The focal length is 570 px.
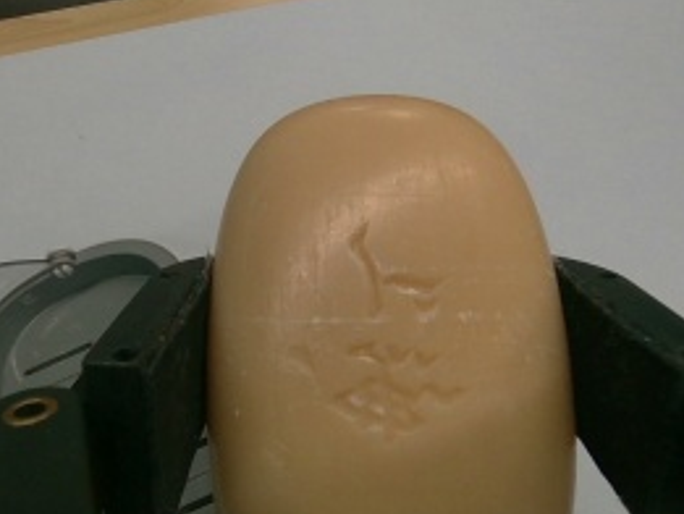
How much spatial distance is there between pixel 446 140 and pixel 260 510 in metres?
0.06

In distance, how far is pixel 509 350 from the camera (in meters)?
0.08

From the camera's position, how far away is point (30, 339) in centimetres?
19.6

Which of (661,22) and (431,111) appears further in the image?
(661,22)

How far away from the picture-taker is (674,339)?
0.241 feet

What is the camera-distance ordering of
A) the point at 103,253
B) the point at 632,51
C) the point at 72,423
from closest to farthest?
the point at 72,423 → the point at 103,253 → the point at 632,51

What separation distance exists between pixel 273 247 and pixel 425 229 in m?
0.02

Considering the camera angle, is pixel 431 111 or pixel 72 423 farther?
pixel 431 111

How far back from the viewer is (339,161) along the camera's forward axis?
9.0 centimetres

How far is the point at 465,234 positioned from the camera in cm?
8.6

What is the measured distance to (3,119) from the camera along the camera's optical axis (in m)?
0.30

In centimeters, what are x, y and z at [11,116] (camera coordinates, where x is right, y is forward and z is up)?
(-18.3, 30.7, 7.8)

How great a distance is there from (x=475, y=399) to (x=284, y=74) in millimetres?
304

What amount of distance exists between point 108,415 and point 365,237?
0.138 ft

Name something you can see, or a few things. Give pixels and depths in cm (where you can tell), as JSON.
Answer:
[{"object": "clear plastic dish", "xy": [14, 331]}, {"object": "tan soap bar", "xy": [391, 344], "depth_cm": 7.9}]

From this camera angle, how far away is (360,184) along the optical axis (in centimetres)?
8.8

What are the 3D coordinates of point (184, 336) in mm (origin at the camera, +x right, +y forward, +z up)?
(-22, 79, -11)

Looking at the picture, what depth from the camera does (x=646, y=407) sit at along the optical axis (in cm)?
7.3
